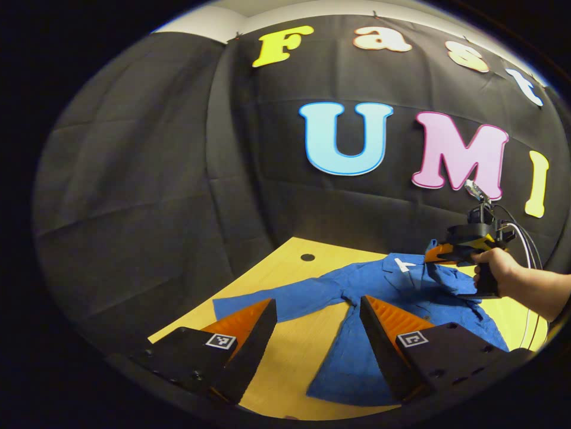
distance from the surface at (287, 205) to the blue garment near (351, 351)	25.6 inches
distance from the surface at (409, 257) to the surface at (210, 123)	42.3 inches
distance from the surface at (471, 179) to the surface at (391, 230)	15.2 inches
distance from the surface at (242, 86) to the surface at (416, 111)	28.9 inches
